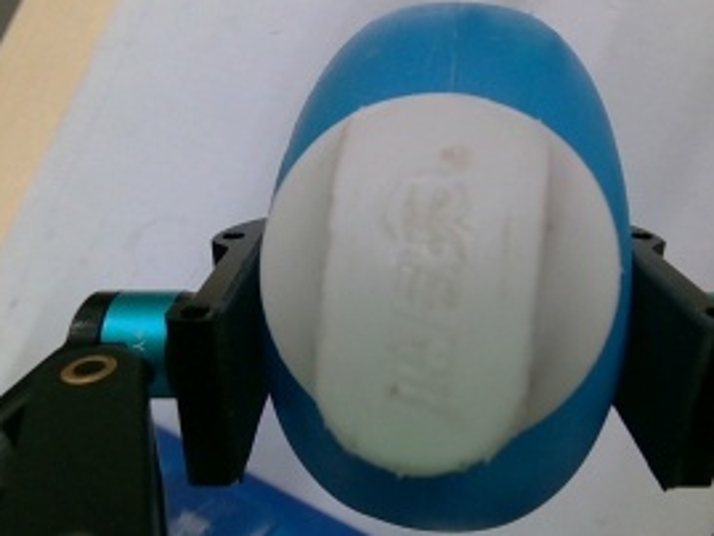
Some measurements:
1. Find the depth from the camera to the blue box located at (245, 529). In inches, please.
12.0 inches.
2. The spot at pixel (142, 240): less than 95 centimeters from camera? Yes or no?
Yes.
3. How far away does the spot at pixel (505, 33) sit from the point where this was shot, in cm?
That's 8.5 centimeters.
